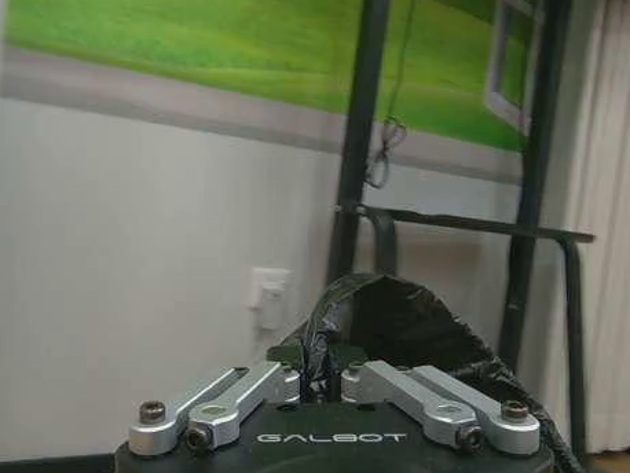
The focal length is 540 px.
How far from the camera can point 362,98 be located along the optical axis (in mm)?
1032

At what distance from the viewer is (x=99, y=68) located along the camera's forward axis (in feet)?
3.056

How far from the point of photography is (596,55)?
1.333 metres

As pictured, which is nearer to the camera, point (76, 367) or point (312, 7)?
point (76, 367)

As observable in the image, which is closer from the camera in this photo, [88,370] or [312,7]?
[88,370]

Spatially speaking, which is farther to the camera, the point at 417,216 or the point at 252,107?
the point at 252,107

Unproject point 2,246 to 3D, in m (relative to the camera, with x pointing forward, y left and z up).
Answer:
(0.890, 0.531, -0.018)

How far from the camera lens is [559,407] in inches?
53.44

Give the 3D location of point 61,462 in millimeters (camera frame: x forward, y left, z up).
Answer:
(966, 464, -415)

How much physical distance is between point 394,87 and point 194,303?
2.131 feet

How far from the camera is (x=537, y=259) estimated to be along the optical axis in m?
1.403

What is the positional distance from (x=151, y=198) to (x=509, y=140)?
92.5 cm

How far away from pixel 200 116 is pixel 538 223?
2.730 ft

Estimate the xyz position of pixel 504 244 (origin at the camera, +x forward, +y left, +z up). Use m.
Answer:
(1.442, -0.494, -0.020)

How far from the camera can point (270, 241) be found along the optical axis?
1126 millimetres

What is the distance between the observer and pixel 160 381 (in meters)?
1.047

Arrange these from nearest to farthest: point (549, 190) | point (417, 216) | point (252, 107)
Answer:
point (417, 216) < point (252, 107) < point (549, 190)

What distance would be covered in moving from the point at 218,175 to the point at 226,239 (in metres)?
0.130

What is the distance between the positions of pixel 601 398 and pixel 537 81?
837mm

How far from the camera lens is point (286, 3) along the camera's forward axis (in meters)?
1.085

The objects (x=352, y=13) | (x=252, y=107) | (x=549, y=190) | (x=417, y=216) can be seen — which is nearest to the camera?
(x=417, y=216)

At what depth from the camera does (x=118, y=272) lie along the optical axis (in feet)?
3.239

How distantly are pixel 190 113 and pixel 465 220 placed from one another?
0.543m
